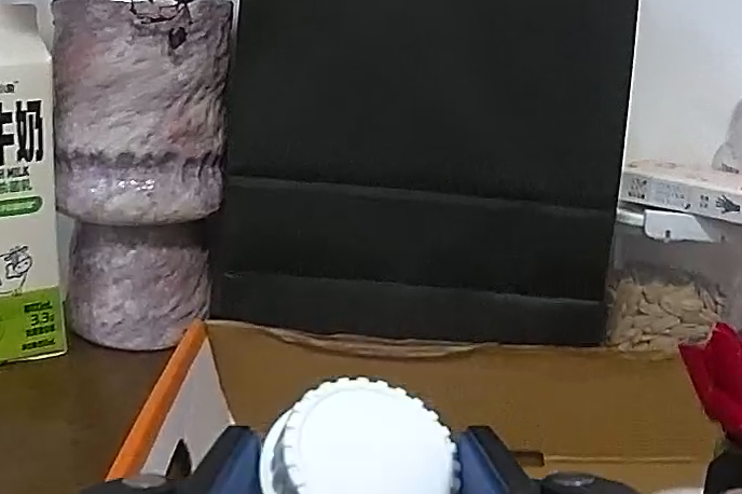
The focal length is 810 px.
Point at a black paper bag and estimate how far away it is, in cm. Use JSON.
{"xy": [433, 62], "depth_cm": 49.6}
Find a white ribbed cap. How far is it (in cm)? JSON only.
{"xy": [355, 470], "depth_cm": 14.2}
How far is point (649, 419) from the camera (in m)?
0.429
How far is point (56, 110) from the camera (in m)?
0.504
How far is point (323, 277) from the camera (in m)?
0.532
